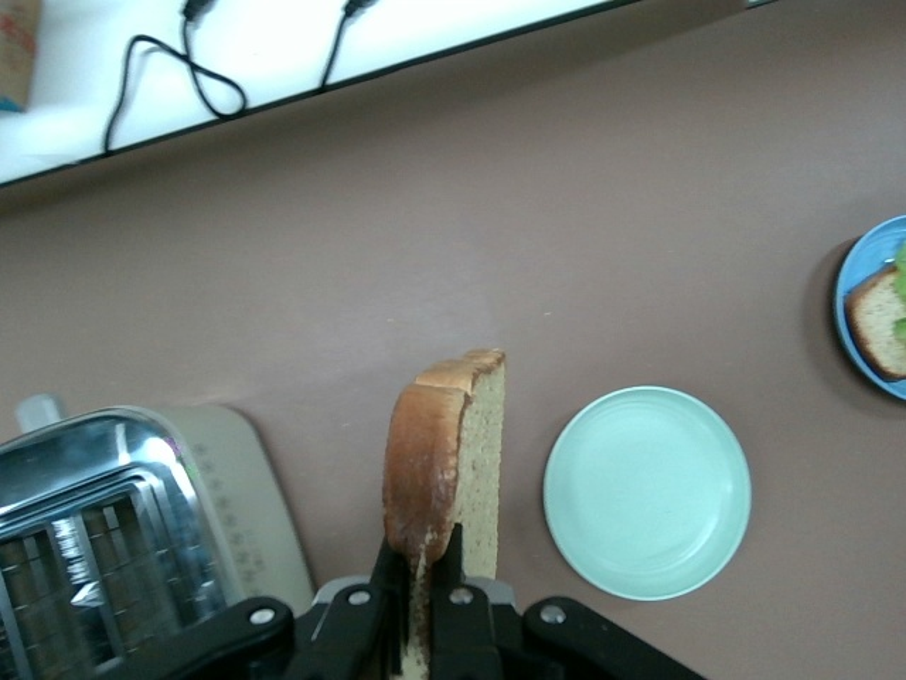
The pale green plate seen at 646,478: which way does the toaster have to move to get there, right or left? right
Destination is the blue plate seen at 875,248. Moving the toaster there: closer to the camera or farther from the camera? farther
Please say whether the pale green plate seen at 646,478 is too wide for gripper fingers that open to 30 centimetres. No
